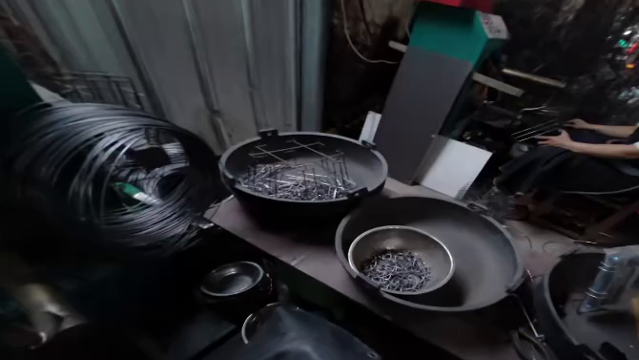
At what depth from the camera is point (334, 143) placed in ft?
3.006

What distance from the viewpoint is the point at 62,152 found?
44.1 centimetres

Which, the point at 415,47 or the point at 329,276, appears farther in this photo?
the point at 415,47

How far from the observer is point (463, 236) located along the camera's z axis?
670 millimetres

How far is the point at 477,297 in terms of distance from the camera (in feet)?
1.734

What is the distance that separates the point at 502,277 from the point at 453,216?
0.224 m

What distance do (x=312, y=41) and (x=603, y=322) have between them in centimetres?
169.1

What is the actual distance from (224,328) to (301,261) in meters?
0.544

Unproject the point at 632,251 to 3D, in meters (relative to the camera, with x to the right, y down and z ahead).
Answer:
(0.594, 0.171, 0.438)

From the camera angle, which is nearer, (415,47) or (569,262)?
(569,262)

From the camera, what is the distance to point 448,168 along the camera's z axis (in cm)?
161.8

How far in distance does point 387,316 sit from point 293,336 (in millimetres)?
187

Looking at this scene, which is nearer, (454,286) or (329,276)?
(454,286)

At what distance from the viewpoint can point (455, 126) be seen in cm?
174.5

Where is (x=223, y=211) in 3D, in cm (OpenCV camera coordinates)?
(-23.3, 11.1, 84.4)

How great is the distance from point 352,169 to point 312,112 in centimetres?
95.4

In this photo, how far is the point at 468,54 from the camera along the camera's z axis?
4.391 feet

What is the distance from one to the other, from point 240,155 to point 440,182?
1.155 m

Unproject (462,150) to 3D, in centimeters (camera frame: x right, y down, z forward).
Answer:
(78.0, -22.7, 158.4)

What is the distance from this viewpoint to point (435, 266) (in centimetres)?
59.5

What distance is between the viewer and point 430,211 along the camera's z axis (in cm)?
72.4
